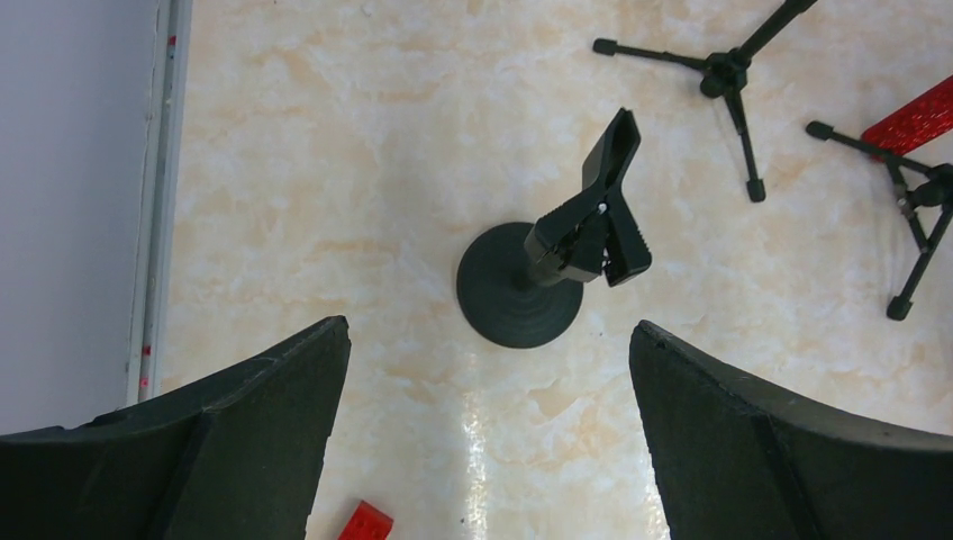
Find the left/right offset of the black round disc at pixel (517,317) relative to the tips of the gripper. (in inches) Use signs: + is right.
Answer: +1.1
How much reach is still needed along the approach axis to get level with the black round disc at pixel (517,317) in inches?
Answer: 5.9
